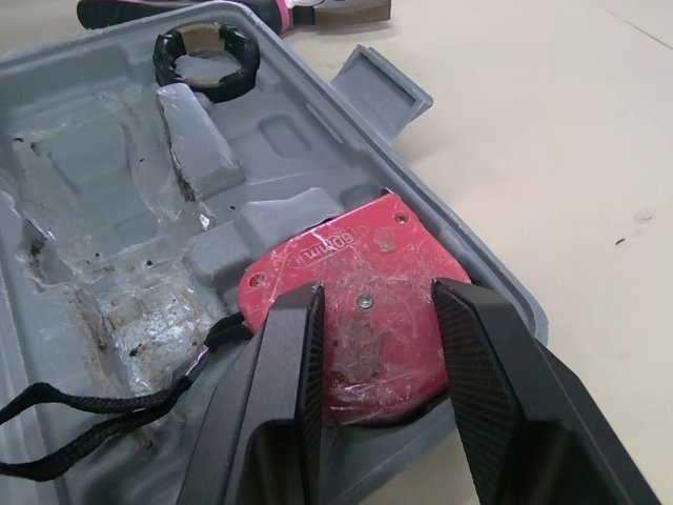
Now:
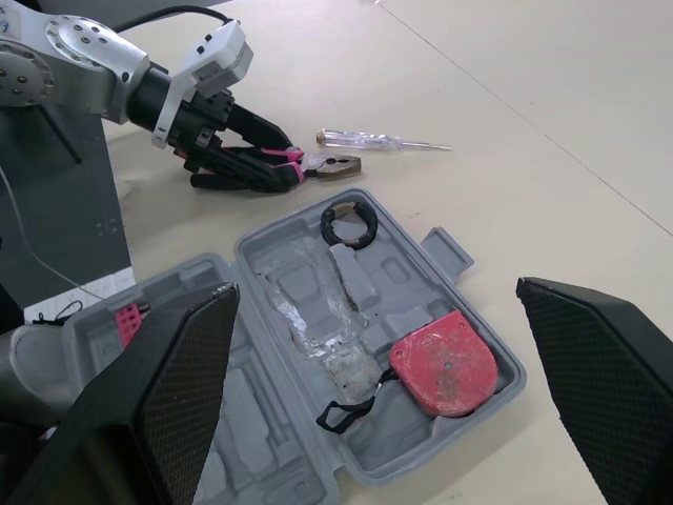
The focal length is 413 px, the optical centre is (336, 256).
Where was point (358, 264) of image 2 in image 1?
[210, 119]
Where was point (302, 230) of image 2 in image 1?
[125, 74]
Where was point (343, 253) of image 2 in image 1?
[182, 98]
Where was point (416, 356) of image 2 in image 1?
[294, 283]
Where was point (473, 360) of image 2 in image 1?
[425, 290]
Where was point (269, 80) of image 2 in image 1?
out of view
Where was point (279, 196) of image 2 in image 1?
[104, 31]
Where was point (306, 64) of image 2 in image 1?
out of view
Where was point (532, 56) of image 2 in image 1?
out of view
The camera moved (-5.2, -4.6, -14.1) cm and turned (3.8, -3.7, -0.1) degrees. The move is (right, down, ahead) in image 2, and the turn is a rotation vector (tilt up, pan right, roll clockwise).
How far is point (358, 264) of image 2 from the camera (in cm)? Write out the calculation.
Match in image 1: (210, 119)
Lens distortion: small
With the camera's turn undone = (210, 119) rotated by (-3.8, 3.7, 0.1) degrees = (241, 151)
Shift in x = 241 - 358 = -117 px
Pixels from centre = 241 - 336 = -95 px
Depth = (focal length · move right - pixels from centre · move ahead) / shift = (413 · (-5.2) - (-95) · (-14.1)) / (-117) = (-2147.6 - 1339.5) / (-117) = -3487.1 / (-117) = 29.8 cm
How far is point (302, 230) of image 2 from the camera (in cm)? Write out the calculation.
Match in image 1: (125, 74)
Lens distortion: small
With the camera's turn undone = (125, 74) rotated by (-3.8, 3.7, 0.1) degrees = (163, 110)
Shift in x = 163 - 302 = -139 px
Pixels from centre = 163 - 336 = -173 px
Depth = (focal length · move right - pixels from centre · move ahead) / shift = (413 · (-5.2) - (-173) · (-14.1)) / (-139) = (-2147.6 - 2439.3) / (-139) = -4586.9 / (-139) = 33.0 cm
